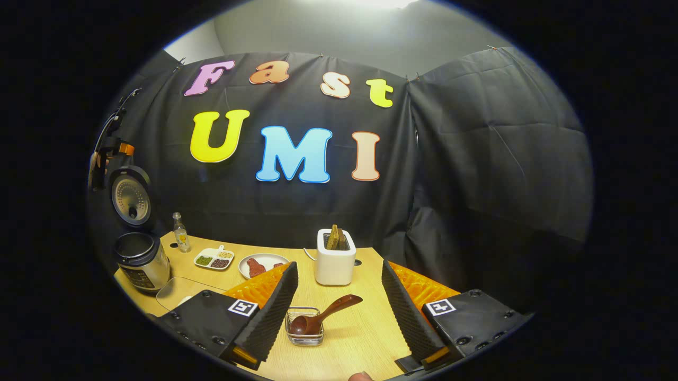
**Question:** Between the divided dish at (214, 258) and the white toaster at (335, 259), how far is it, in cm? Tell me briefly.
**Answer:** Roughly 49.4 centimeters.

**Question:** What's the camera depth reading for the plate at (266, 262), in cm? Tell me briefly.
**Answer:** Estimated at 57.4 centimeters.

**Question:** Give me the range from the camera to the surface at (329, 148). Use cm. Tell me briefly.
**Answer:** 82.9 centimeters or so.

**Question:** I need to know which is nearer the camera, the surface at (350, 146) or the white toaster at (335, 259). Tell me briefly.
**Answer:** The white toaster at (335, 259) is closest.

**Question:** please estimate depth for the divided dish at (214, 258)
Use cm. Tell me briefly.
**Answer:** Somewhere near 49.1 centimeters.

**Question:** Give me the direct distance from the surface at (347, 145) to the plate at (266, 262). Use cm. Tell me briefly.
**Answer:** Just about 73.4 centimeters.

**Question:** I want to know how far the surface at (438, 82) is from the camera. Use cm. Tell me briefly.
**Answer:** 70.6 centimeters from the camera.

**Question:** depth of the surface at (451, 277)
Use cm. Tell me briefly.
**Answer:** The camera is 63.1 centimeters from the surface at (451, 277).

